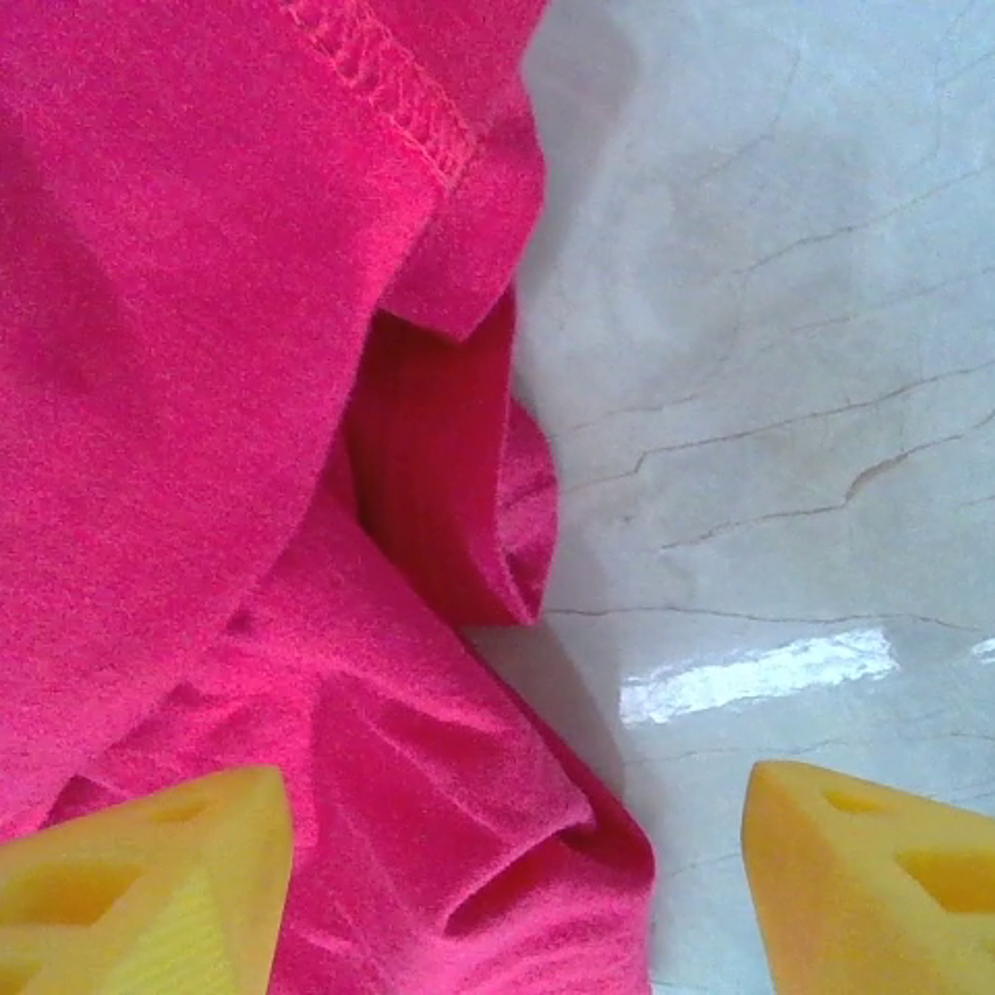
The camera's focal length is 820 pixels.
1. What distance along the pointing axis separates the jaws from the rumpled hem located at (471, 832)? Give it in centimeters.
3.0
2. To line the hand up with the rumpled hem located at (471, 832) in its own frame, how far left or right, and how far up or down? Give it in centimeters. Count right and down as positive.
[-0.6, 3.8]
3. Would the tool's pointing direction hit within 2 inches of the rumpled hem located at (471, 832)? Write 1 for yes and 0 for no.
1
